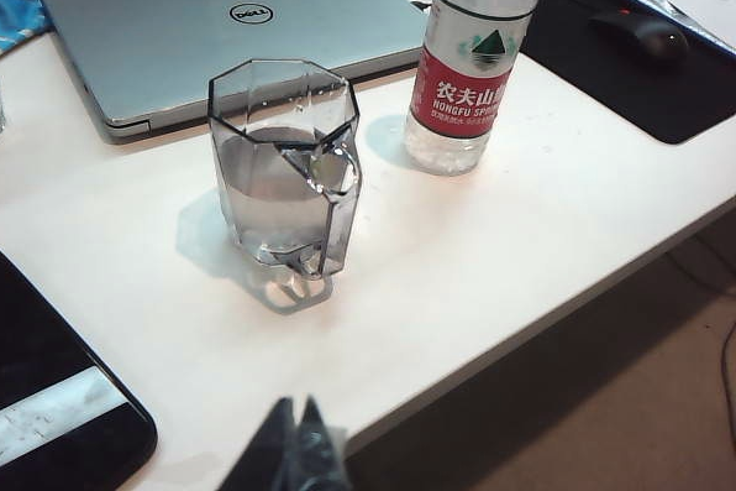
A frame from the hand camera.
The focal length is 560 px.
Prompt: find the forward offset of the silver laptop from the fingertips along the tool axis
1) 0.41 meters
2) 0.12 meters
3) 0.22 meters
4) 0.76 meters
Response: 1

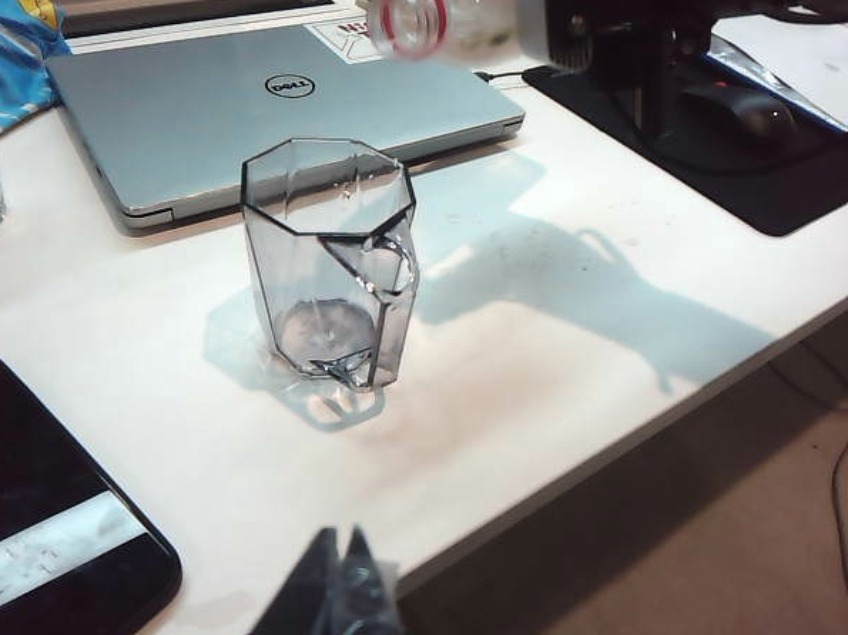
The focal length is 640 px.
Prompt: find the forward offset of the silver laptop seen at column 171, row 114 from the fingertips along the tool axis
1) 0.11 meters
2) 0.06 meters
3) 0.41 meters
4) 0.21 meters
Response: 3

